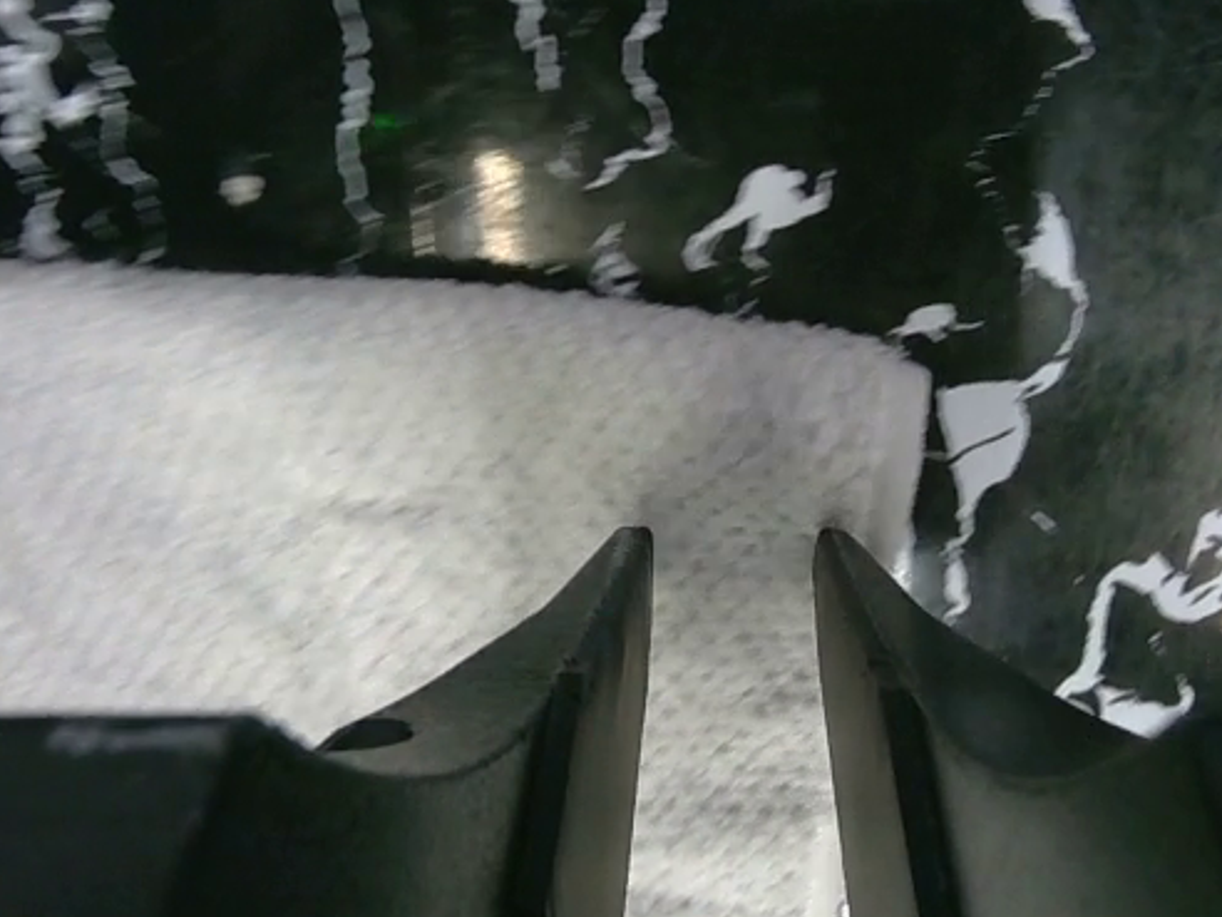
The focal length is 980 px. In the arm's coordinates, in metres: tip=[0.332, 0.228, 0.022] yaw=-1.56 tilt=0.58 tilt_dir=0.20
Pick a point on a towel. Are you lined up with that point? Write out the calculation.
Towel: at (271, 498)
Going straight down, the gripper lands at: (735, 541)
Error right in the picture ≈ -0.075 m
Error up in the picture ≈ 0.007 m
Picture right, in the arm's axes = (cos(yaw), sin(yaw)) = (cos(-1.56), sin(-1.56)) = (0.011, -1.000)
Picture up, in the arm's axes = (-sin(yaw), cos(yaw)) = (1.000, 0.011)
Move = error right × picture right + error up × picture up = -0.075 × (0.011, -1.000) + 0.007 × (1.000, 0.011) = (0.006, 0.075) m
Target = tip + move = (0.332, 0.228) + (0.006, 0.075) = (0.338, 0.303) m
Length of the move = √(0.006² + 0.075²) = 0.075 m
Lined up (within 0.02 m)? 0.075 ≥ 0.02, so no
